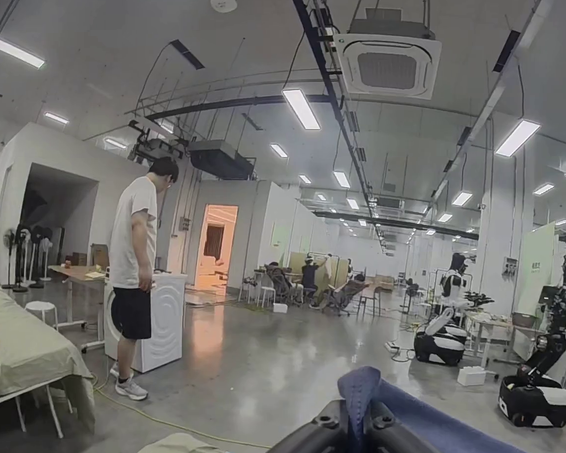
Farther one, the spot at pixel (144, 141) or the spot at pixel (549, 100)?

the spot at pixel (144, 141)

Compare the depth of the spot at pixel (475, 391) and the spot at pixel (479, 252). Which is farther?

the spot at pixel (479, 252)

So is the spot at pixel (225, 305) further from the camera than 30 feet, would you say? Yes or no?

no

